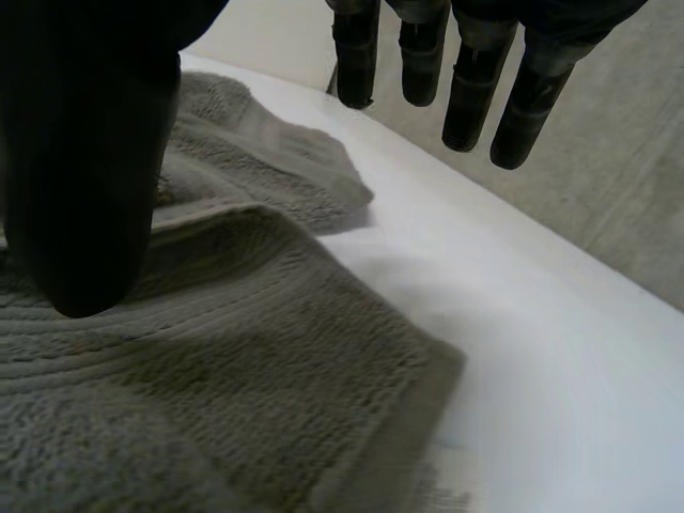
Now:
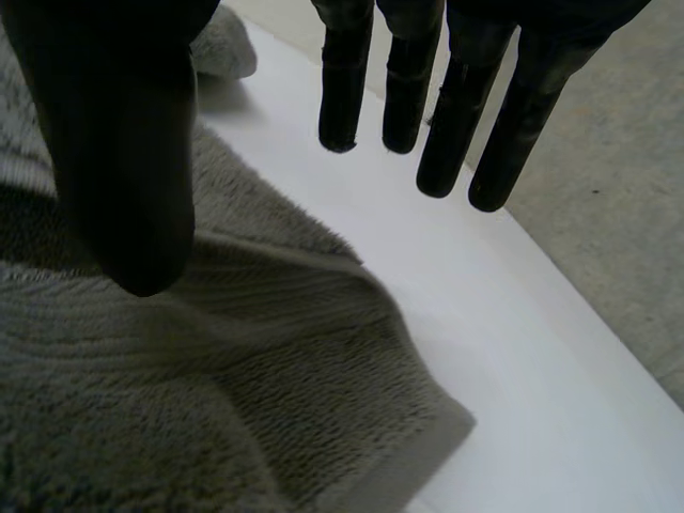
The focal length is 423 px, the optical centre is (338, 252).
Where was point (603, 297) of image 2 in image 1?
[522, 195]
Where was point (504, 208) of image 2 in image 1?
[417, 147]
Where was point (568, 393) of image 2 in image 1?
[506, 272]
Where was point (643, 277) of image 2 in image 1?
[549, 165]
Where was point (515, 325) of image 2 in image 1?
[446, 231]
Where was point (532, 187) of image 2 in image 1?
[435, 119]
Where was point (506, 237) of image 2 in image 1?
[423, 168]
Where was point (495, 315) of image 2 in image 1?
[425, 227]
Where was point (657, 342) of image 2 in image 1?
[576, 217]
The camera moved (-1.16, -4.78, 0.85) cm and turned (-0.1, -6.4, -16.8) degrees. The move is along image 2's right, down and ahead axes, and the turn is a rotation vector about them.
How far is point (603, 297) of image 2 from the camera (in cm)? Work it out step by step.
Match in image 1: (522, 195)
Lens distortion: small
Corrected for the turn = (522, 195) rotated by (0.1, 6.4, 16.8) degrees = (590, 257)
Disparity in y = 257 - 297 = -40 px
Pixels from centre = 257 - 252 = 5 px
Depth = (focal length * move down - pixels from centre * move ahead) / disparity = (423 * (-4.78) - 5 * 0.85) / (-40) = (-2021.94 - 4.25) / (-40) = -2026.19 / (-40) = 50.7 cm
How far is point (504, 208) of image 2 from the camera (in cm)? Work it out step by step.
Match in image 1: (417, 147)
Lens distortion: small
Corrected for the turn = (417, 147) rotated by (0.1, 6.4, 16.8) degrees = (495, 178)
Disparity in y = 178 - 208 = -30 px
Pixels from centre = 178 - 252 = -74 px
Depth = (focal length * move down - pixels from centre * move ahead) / disparity = (423 * (-4.78) - (-74) * 0.85) / (-30) = (-2021.94 - (-62.9)) / (-30) = -1959.04 / (-30) = 65.3 cm
